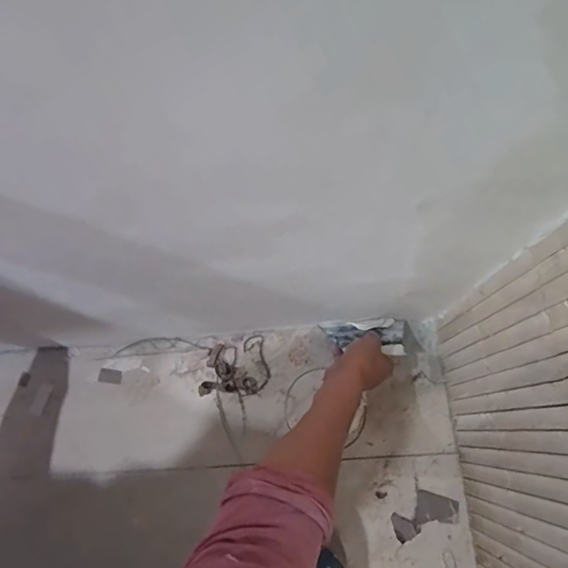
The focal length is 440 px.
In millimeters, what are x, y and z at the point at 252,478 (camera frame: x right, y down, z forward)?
(-29, 178, 406)

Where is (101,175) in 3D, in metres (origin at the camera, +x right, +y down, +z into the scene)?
(-0.132, -0.078, 0.319)

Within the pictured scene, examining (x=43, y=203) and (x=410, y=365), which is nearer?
(x=43, y=203)

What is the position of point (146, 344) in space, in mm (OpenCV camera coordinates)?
(-226, 98, 725)

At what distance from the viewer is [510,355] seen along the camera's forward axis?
1.626 ft

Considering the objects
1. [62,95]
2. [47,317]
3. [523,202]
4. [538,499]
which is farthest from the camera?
[47,317]

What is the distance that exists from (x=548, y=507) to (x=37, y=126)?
0.551 meters

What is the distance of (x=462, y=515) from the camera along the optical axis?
0.644 meters

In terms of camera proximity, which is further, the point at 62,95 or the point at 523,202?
the point at 523,202

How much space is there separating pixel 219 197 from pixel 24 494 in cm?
60.2

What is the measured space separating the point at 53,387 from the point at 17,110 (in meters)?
0.571

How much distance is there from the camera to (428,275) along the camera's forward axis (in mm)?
515

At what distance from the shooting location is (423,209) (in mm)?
360

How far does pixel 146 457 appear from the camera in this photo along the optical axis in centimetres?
67.8

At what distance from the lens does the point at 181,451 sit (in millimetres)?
677

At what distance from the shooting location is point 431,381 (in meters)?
0.697

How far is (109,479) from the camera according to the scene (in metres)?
0.667

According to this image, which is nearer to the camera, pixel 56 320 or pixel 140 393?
pixel 56 320

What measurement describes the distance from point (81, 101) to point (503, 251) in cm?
40.2

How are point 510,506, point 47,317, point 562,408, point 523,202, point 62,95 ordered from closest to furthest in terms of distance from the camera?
point 62,95, point 523,202, point 562,408, point 510,506, point 47,317

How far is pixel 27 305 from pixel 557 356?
1.855 feet

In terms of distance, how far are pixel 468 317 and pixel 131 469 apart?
54.0 centimetres

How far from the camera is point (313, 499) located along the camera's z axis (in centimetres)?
39.0
